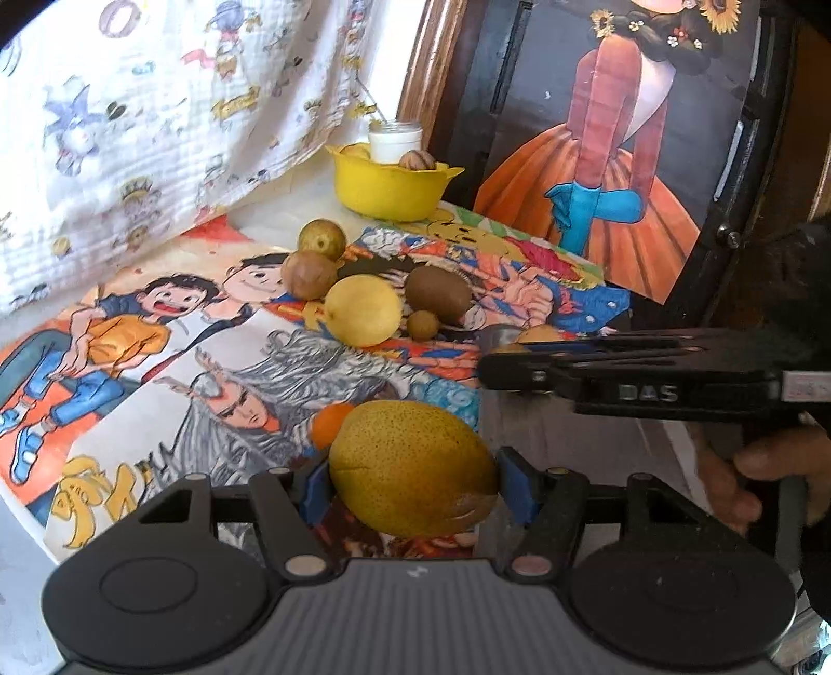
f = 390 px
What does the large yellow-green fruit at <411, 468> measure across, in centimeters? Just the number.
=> 6.1
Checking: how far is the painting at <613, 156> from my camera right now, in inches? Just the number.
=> 29.1
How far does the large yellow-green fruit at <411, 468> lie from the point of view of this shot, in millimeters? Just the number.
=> 119
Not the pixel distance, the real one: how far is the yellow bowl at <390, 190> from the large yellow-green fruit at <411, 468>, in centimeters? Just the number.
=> 47.8
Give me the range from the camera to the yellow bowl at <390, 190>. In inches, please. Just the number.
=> 20.0
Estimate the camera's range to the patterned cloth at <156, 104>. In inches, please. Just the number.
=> 7.7
